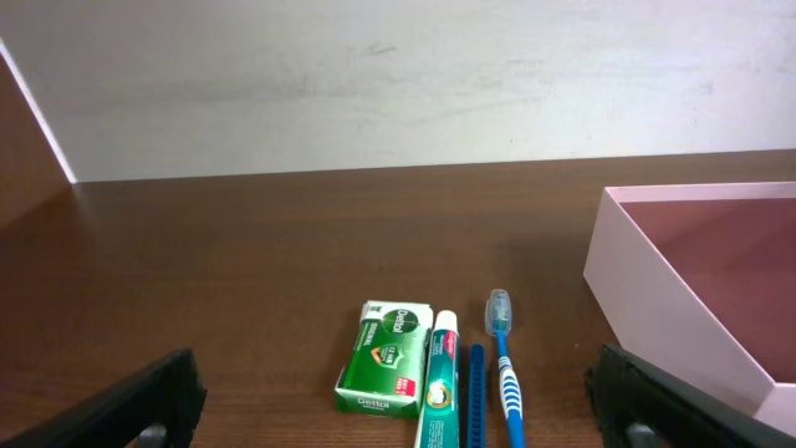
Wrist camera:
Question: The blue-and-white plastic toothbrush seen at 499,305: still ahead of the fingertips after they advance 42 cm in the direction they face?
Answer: No.

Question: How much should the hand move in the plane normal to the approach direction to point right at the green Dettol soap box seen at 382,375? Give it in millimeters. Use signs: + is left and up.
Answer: [10, -134]

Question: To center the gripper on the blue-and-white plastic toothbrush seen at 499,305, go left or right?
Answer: right

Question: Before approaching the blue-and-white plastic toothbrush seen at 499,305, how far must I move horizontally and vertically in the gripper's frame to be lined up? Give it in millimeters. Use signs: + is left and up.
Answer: [-81, -129]

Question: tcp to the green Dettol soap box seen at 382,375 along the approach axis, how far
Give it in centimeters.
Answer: 12.5

